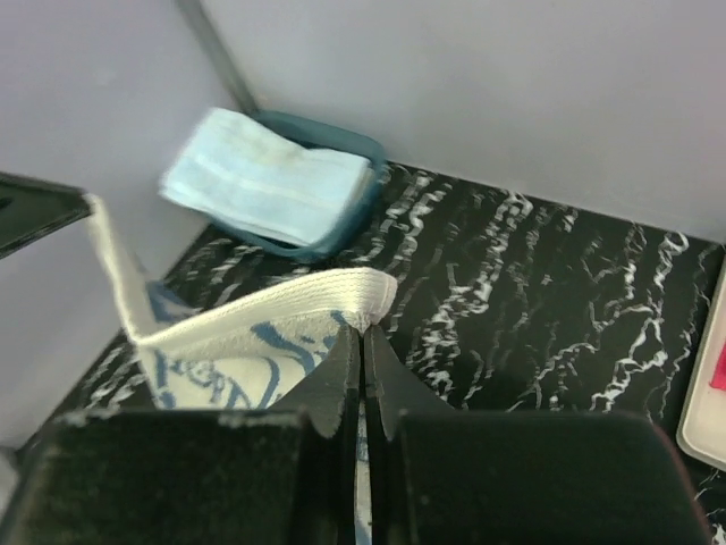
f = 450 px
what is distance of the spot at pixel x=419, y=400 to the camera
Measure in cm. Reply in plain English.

The camera sees the spot at pixel x=419, y=400 at a depth of 8.4 centimetres.

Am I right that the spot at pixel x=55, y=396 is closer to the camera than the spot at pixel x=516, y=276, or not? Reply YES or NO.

NO

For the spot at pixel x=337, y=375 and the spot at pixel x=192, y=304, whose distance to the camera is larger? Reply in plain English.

From the camera's viewpoint, the farther of the spot at pixel x=337, y=375 and the spot at pixel x=192, y=304 is the spot at pixel x=192, y=304.

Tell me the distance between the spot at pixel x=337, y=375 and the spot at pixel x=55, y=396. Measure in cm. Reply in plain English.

The segment joining the spot at pixel x=337, y=375 and the spot at pixel x=55, y=396 has a length of 81.7 centimetres.

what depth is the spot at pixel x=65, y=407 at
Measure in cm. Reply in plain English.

Seen from the camera, the spot at pixel x=65, y=407 lies at a depth of 70.3 centimetres.

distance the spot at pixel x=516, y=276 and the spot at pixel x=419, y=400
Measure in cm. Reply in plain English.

distance from the spot at pixel x=516, y=276 to the spot at pixel x=419, y=400 is roughly 56.6 centimetres

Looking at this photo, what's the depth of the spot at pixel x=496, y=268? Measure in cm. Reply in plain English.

From the viewpoint of this photo, the spot at pixel x=496, y=268 is 62.9 centimetres away.

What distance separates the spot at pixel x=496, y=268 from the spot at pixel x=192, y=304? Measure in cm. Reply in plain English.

Between the spot at pixel x=496, y=268 and the spot at pixel x=192, y=304, the distance is 49.3 centimetres.

